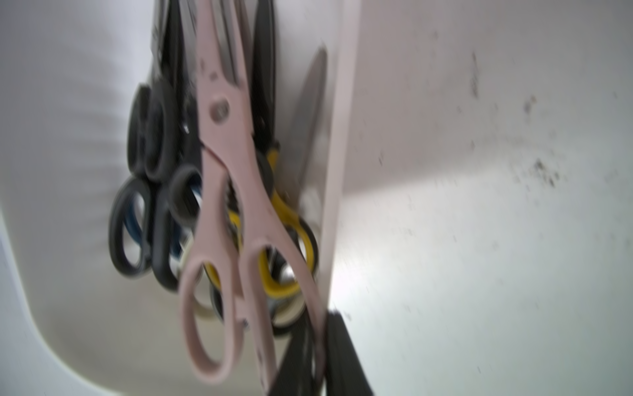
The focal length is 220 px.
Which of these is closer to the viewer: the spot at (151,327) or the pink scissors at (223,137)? the pink scissors at (223,137)
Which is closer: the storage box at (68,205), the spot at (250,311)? the spot at (250,311)
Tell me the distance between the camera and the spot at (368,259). 158 millimetres
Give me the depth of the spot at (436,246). 149 millimetres
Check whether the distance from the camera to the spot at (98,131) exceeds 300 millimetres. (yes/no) no
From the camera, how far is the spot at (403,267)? 156 millimetres
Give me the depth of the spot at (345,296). 167 millimetres
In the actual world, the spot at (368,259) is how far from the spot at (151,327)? 158 millimetres
